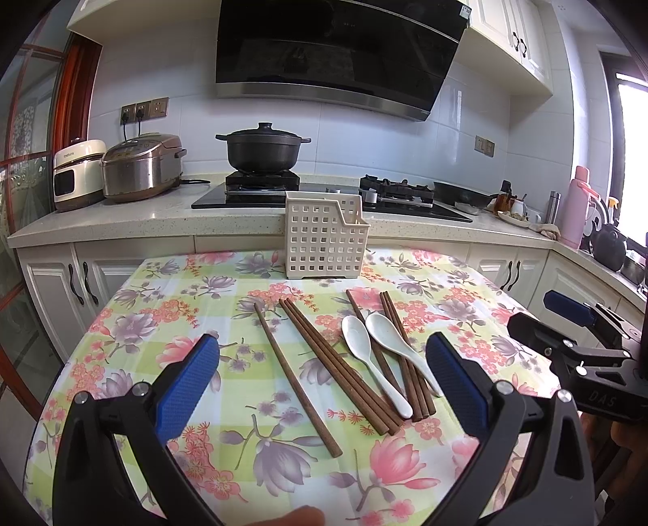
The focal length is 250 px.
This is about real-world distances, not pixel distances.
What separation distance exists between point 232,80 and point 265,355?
37.04 inches

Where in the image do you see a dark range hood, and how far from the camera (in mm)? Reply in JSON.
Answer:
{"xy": [336, 53], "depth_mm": 661}

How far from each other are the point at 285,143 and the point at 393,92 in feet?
1.85

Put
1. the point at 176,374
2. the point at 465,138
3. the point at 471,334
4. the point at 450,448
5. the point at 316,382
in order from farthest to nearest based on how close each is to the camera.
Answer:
the point at 465,138 → the point at 471,334 → the point at 316,382 → the point at 450,448 → the point at 176,374

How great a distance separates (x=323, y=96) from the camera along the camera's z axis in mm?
819

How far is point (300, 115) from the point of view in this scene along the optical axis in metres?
0.91

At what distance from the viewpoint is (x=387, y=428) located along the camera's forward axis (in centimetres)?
19.1

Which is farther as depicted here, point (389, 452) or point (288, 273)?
point (288, 273)

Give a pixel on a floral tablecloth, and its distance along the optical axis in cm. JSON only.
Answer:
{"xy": [162, 324], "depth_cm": 29.6}

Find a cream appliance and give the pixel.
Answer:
[77,174]

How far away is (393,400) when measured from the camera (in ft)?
0.70

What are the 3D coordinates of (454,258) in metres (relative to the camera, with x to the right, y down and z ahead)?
(0.364, -0.021, 0.624)

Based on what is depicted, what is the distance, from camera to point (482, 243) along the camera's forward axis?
660 mm

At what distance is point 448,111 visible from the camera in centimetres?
100.1

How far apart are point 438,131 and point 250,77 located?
92.4cm

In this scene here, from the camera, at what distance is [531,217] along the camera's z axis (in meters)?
0.92

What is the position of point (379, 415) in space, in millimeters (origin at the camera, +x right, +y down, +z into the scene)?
(54, 143, 205)

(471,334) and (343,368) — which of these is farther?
(471,334)

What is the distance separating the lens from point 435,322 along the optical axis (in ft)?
1.19

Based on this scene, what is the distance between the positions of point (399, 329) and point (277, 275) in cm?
24.3

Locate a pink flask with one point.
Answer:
(577, 206)

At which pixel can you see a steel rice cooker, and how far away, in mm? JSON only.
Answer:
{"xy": [142, 166], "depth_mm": 549}
